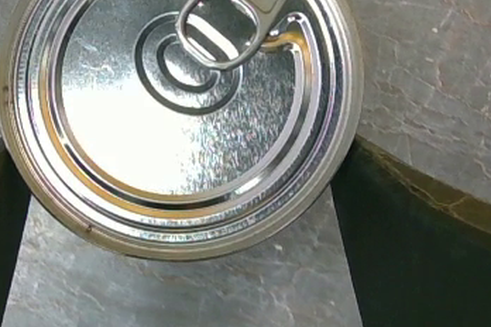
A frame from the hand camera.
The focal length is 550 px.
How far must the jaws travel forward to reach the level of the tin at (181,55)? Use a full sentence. Moving straight along its axis, the tool tip reaches the level of the tin at (181,55) after 0.5 inches.
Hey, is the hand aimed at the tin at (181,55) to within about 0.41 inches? no
